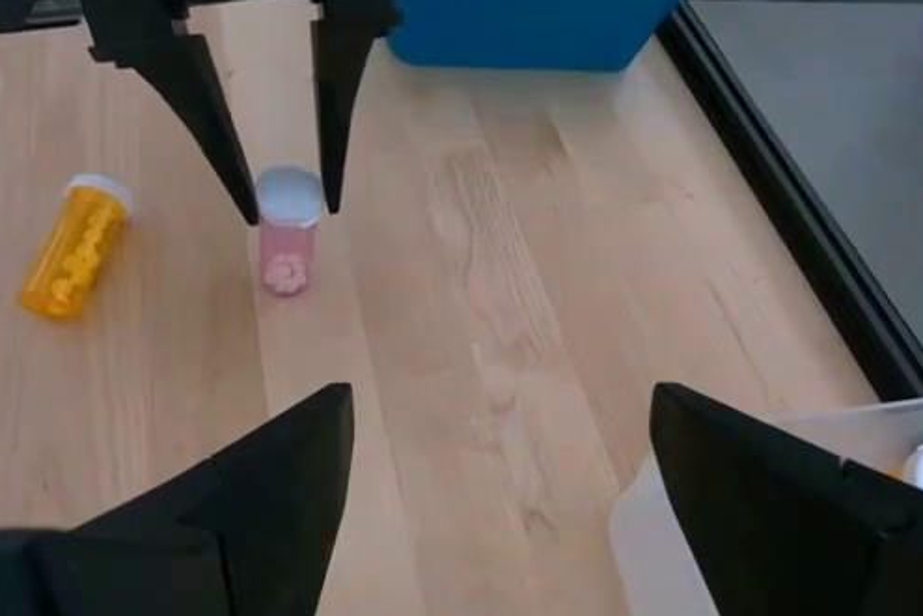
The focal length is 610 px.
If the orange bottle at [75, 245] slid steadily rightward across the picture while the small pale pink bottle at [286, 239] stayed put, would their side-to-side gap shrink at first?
yes
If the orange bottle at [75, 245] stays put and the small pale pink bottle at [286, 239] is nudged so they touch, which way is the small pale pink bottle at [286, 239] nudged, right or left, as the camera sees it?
left
